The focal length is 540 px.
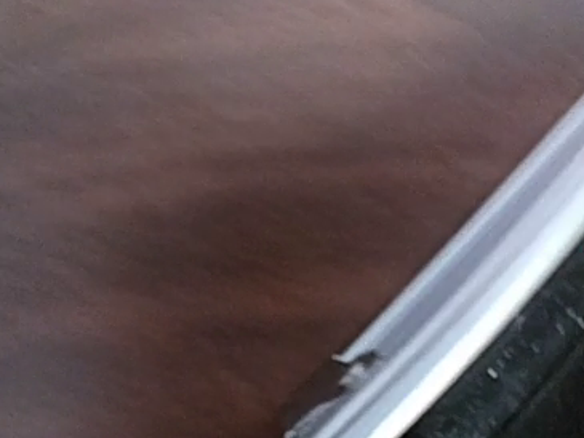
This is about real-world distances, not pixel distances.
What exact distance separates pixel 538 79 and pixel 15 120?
104 mm

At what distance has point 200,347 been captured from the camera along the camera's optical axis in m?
0.090

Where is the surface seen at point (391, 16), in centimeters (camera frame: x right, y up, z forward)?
(1.9, 4.0, 10.1)

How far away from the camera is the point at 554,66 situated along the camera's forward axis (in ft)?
0.348

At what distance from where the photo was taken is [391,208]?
0.097m

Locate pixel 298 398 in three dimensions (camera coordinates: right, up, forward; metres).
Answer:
(0.001, -0.031, 0.090)

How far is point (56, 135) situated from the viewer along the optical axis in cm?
9.0

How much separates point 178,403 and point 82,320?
2.2 centimetres

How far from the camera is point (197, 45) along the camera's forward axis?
0.310ft

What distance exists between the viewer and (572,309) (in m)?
0.098

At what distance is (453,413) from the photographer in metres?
0.091

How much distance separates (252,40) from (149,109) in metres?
0.022

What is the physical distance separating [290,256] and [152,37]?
4.7cm

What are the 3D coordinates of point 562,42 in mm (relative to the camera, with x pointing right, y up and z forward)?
(60, 41, 107)

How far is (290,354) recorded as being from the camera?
9.2 centimetres

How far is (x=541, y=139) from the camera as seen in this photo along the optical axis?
104 mm

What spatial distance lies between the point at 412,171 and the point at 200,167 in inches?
1.51

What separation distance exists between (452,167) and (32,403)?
0.089 metres
